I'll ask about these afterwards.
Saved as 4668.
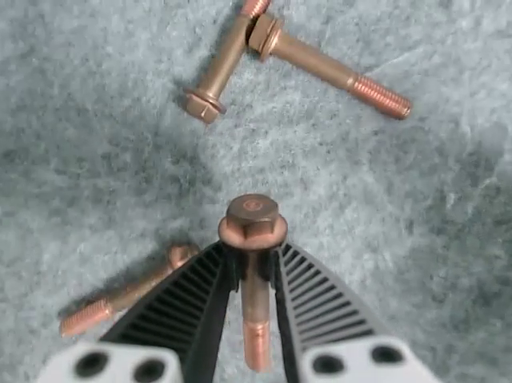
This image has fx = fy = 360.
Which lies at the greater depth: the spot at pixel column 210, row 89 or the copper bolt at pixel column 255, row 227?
The spot at pixel column 210, row 89

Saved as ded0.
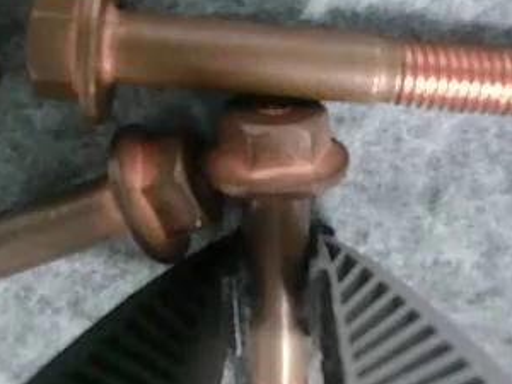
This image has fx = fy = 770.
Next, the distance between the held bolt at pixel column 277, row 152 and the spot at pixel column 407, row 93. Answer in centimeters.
About 1.9 cm

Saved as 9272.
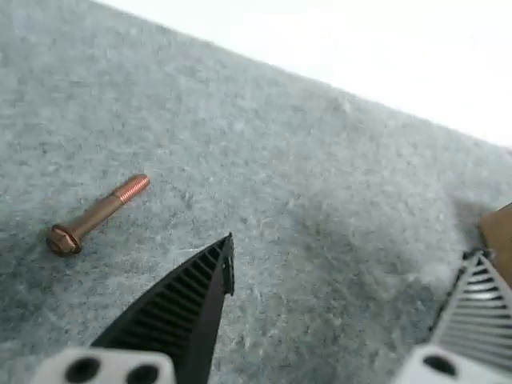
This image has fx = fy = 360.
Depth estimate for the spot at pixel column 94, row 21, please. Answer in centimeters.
About 33.5 cm

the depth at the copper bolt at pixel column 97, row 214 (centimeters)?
About 21.6 cm

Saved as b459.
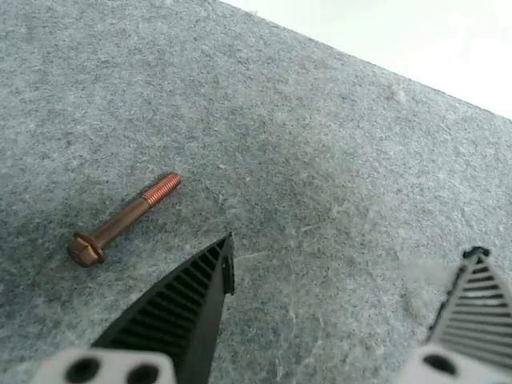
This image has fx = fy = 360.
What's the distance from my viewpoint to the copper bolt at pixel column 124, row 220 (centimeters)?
About 19.6 cm

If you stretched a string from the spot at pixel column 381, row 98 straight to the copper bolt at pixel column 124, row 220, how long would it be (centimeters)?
About 26.6 cm

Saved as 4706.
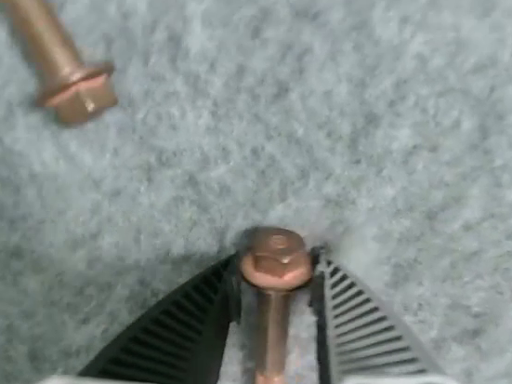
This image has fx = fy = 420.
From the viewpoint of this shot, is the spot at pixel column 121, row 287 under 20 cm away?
Yes

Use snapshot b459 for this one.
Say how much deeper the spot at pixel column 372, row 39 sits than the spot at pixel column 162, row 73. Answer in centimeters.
About 8.3 cm

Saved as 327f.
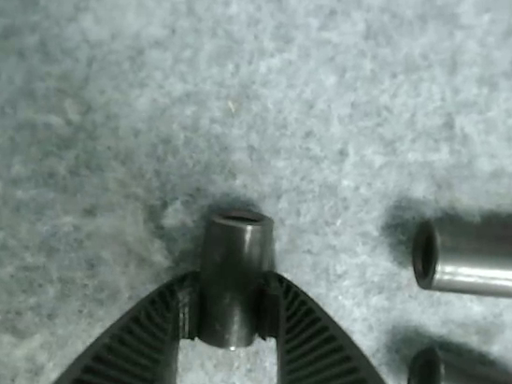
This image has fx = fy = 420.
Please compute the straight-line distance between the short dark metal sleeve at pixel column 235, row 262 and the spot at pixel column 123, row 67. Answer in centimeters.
About 6.2 cm

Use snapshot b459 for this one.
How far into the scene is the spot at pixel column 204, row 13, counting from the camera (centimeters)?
About 32.0 cm

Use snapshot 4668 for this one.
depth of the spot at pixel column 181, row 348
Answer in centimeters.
About 8.3 cm

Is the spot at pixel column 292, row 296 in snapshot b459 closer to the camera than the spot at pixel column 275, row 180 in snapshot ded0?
No

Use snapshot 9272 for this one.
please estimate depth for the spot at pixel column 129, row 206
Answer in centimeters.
About 23.8 cm

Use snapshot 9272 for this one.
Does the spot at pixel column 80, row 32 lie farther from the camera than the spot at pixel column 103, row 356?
Yes

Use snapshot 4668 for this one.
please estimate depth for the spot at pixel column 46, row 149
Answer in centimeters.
About 16.4 cm

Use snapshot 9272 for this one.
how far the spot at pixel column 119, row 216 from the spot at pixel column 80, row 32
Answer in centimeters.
About 19.1 cm

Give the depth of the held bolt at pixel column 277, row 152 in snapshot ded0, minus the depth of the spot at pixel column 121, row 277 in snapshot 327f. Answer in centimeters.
-2.5 cm

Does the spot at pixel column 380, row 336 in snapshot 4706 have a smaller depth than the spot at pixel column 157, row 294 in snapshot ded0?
Yes

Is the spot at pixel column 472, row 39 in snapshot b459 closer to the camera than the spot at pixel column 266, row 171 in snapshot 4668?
No

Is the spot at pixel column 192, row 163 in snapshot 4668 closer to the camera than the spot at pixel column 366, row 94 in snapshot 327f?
No

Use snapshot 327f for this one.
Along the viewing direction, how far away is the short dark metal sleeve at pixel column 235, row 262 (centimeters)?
About 10.5 cm

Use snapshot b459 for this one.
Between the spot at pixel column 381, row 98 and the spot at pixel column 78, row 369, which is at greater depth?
The spot at pixel column 381, row 98

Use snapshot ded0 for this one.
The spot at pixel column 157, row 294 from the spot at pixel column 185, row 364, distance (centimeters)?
About 1.3 cm

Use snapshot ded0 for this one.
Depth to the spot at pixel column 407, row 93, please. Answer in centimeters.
About 9.8 cm

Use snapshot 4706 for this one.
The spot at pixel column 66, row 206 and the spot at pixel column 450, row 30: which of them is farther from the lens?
The spot at pixel column 66, row 206

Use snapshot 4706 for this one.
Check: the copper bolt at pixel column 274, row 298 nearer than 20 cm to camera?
Yes

